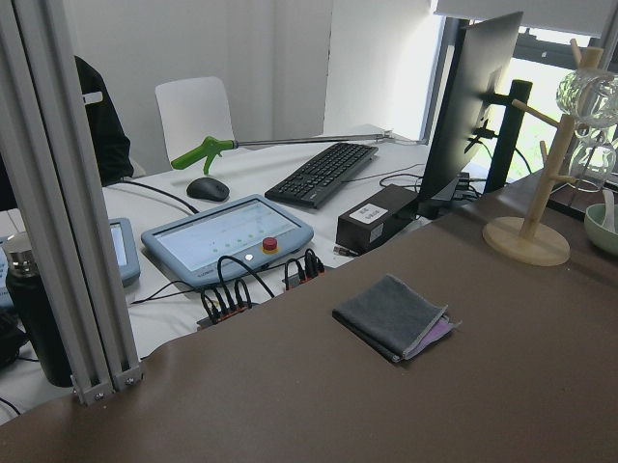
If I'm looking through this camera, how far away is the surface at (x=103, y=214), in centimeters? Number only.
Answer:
40.1
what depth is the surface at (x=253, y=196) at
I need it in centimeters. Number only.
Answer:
108.1
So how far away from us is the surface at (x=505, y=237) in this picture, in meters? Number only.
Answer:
0.817
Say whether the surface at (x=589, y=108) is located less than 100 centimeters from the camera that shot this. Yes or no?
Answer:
Yes.
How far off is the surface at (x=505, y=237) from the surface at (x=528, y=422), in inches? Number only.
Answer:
15.4
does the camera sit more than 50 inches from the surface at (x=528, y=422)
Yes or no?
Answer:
No.
